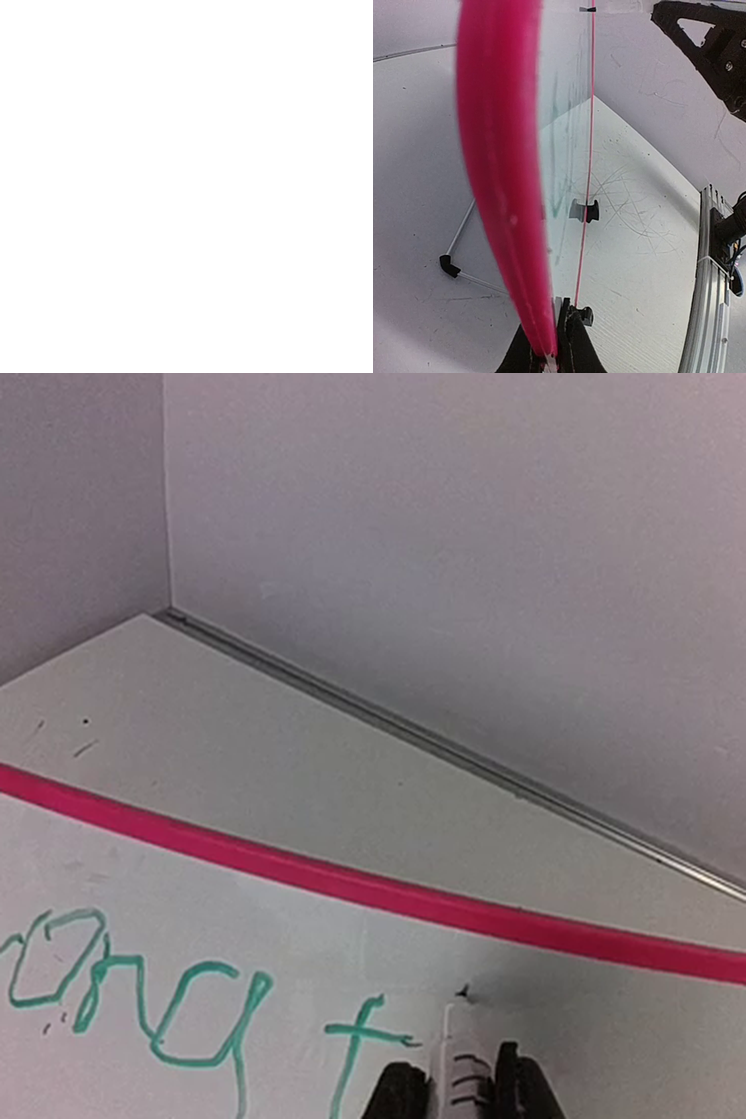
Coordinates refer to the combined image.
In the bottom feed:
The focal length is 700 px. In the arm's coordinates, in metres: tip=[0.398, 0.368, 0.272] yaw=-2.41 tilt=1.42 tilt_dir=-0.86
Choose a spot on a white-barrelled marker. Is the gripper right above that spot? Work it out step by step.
White-barrelled marker: pixel (456, 1091)
Going straight down, the gripper lands at: (472, 1088)
Gap right in the picture ≈ -0.004 m
Gap up in the picture ≈ -0.006 m
Picture right, in the arm's axes = (cos(yaw), sin(yaw)) = (cos(-2.41), sin(-2.41)) = (-0.744, -0.668)
Picture up, in the arm's axes = (-sin(yaw), cos(yaw)) = (0.668, -0.744)
Move = gap right · picture right + gap up · picture up = -0.004 · (-0.744, -0.668) + (-0.006) · (0.668, -0.744) = (-0.001, 0.007) m
New position = tip + move = (0.398, 0.368) + (-0.001, 0.007) = (0.397, 0.375) m
Length of the move = √((-0.001)² + 0.007²) = 0.007 m
Lined up (within 0.02 m)? 0.007 < 0.02, so yes
